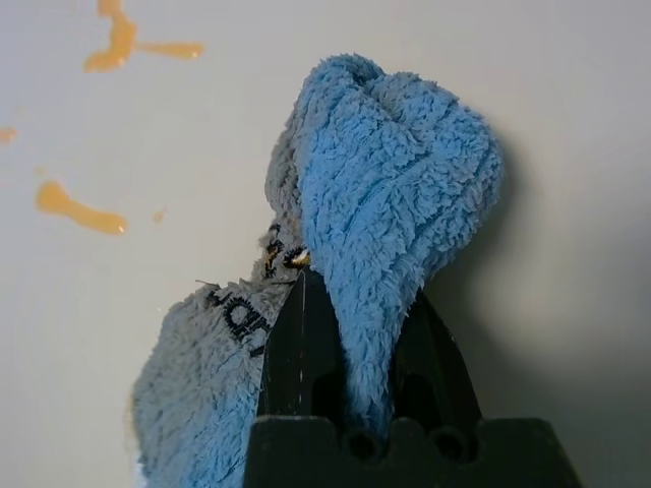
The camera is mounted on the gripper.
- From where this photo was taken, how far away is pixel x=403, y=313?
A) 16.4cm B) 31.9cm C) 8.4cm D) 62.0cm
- C)
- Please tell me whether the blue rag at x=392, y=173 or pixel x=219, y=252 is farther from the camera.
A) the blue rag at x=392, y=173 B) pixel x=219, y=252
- B)
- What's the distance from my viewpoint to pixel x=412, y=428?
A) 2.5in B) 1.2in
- A)
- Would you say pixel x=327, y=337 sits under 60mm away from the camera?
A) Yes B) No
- B)
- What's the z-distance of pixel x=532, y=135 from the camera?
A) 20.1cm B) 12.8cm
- B)
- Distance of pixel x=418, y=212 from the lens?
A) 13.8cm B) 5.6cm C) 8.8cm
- C)
